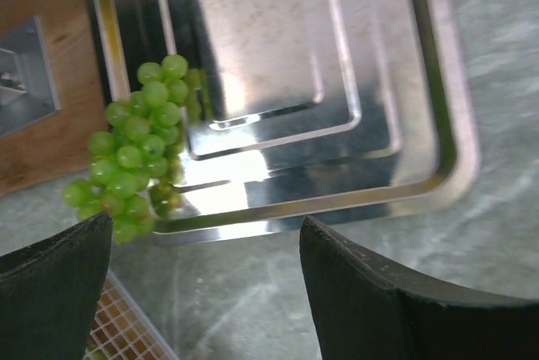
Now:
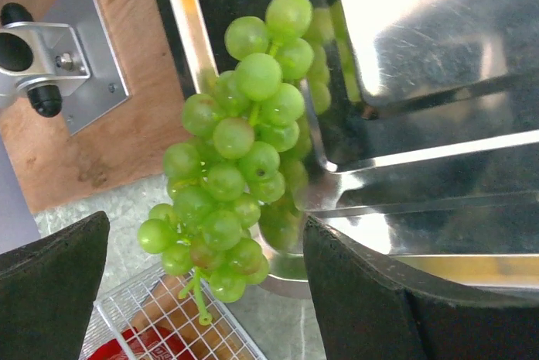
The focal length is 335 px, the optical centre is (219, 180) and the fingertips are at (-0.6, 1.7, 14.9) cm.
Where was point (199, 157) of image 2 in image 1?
[113, 141]
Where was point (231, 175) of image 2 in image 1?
[133, 151]
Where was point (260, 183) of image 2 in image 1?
[151, 161]
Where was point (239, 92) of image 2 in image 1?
[143, 102]
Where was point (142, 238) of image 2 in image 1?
[65, 194]
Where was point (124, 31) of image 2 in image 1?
[62, 64]
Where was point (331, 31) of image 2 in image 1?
[199, 83]
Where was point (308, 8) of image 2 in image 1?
[186, 65]
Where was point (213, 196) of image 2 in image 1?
[120, 164]
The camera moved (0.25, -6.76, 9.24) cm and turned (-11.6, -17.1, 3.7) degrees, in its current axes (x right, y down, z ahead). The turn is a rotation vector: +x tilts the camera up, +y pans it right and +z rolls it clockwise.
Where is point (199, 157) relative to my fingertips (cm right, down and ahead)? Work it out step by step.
Same point in image 1: (113, 141)
Lens distortion: small
With the camera's turn undone = (113, 141) rotated by (11.6, 17.1, -3.7) degrees = (210, 77)
Parallax in y = 77 - 157 = -80 px
Pixels from centre = 77 - 180 = -103 px
Depth = (focal length · move down - pixels from centre · move ahead) / parallax = (335 · (-6.76) - (-103) · 9.24) / (-80) = (-2264.6 - (-951.72)) / (-80) = -1312.88 / (-80) = 16.4 cm
Right of the camera = (x - centre x) · depth / focal length = (199 - 219) · 16.4 / 335 = -1.0 cm
Down from the camera = (y - centre y) · depth / focal length = (157 - 180) · 16.4 / 335 = -1.1 cm
Offset = (right, down, depth) - fingertips = (-1.0, -1.1, 16.4) - (-0.6, 1.7, 14.9) = (-0.4, -2.8, 1.5) cm
Between the fingers? no
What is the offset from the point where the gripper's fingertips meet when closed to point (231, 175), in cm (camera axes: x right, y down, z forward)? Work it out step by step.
Same point in image 1: (133, 151)
Lens distortion: small
With the camera's turn undone = (133, 151) rotated by (11.6, 17.1, -3.7) degrees = (230, 85)
Parallax in y = 85 - 175 = -90 px
Pixels from centre = 85 - 180 = -95 px
Depth = (focal length · move down - pixels from centre · move ahead) / parallax = (335 · (-6.76) - (-95) · 9.24) / (-90) = (-2264.6 - (-877.8)) / (-90) = -1386.8 / (-90) = 15.4 cm
Right of the camera = (x - centre x) · depth / focal length = (231 - 219) · 15.4 / 335 = 0.6 cm
Down from the camera = (y - centre y) · depth / focal length = (175 - 180) · 15.4 / 335 = -0.2 cm
Offset = (right, down, depth) - fingertips = (0.6, -0.2, 15.4) - (-0.6, 1.7, 14.9) = (1.2, -1.9, 0.5) cm
Between the fingers? no
